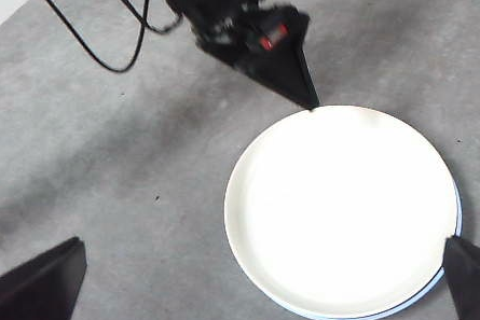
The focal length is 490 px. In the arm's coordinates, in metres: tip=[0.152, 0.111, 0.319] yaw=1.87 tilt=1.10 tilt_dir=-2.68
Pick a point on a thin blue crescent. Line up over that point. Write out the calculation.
Thin blue crescent: at (425, 291)
Going straight down, the gripper lands: below the picture
Gap right in the picture ≈ 0.045 m
Gap up in the picture ≈ 0.097 m
Picture right, in the arm's axes = (cos(yaw), sin(yaw)) = (cos(1.87), sin(1.87)) = (-0.295, 0.956)
Picture up, in the arm's axes = (-sin(yaw), cos(yaw)) = (-0.956, -0.295)
Move = gap right × picture right + gap up × picture up = 0.045 × (-0.295, 0.956) + 0.097 × (-0.956, -0.295) = (-0.106, 0.014) m
New position = tip + move = (0.152, 0.111) + (-0.106, 0.014) = (0.046, 0.125) m
Length of the move = √((-0.106)² + 0.014²) = 0.107 m
Lined up to begin with (within 0.02 m)? 0.107 ≥ 0.02, so no
